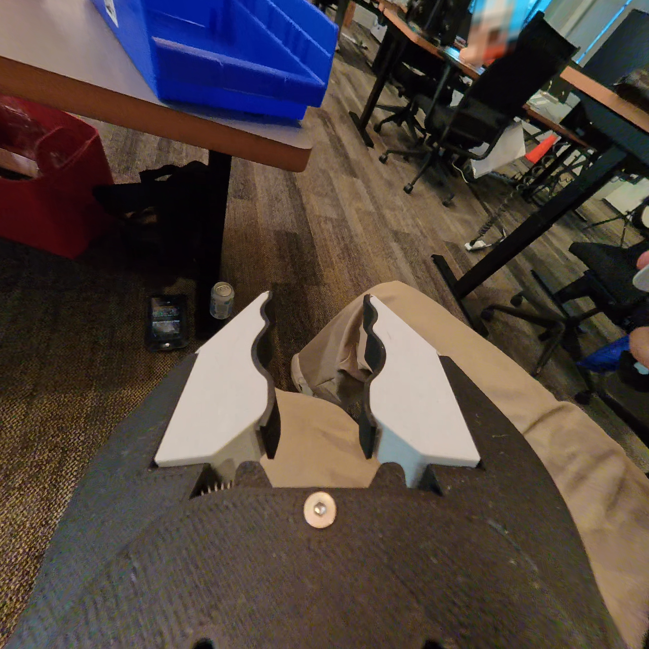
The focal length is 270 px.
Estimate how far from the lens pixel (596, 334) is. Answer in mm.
Estimated at 1868 mm.
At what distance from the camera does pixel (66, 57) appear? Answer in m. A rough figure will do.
Roughly 0.26 m from the viewpoint.
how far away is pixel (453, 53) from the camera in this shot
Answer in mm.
Close to 1833 mm.
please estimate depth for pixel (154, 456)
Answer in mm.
Roughly 63 mm.
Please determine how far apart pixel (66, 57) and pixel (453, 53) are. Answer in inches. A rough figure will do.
Around 98 in.
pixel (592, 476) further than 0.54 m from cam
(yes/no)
No.
